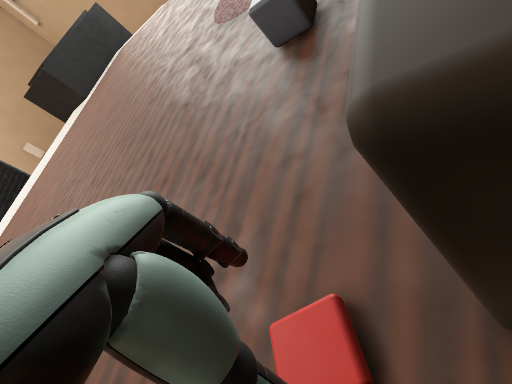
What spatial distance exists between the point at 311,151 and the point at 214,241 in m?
0.15

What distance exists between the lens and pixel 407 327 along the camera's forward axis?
15.7 cm

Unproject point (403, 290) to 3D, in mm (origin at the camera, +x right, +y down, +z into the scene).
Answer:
(77, 51, 167)

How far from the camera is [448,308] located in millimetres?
150

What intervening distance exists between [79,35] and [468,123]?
2293 mm

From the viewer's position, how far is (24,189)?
5.288 feet

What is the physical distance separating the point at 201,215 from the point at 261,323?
14.9 cm

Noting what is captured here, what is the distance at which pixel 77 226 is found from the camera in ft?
0.25

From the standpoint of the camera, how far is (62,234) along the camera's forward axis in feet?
0.23

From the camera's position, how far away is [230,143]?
0.37 metres

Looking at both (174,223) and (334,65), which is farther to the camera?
(334,65)

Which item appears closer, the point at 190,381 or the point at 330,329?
the point at 190,381

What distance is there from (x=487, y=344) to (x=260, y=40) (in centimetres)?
45.2

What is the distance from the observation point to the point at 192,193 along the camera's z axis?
0.37m

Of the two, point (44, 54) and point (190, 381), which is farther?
point (44, 54)

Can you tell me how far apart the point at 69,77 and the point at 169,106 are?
154.1 cm

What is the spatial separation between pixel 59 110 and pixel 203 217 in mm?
2096

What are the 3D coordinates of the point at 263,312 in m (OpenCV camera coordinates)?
(0.005, 0.083, 0.219)

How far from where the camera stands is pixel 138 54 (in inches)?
47.63

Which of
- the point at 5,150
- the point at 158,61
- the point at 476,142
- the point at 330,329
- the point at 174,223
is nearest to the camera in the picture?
the point at 476,142

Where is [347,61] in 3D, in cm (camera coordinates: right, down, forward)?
(8.6, -12.3, 30.1)

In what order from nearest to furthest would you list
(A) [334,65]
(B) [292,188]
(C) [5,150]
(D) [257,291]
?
1. (D) [257,291]
2. (B) [292,188]
3. (A) [334,65]
4. (C) [5,150]

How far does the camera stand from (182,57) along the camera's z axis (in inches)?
28.84
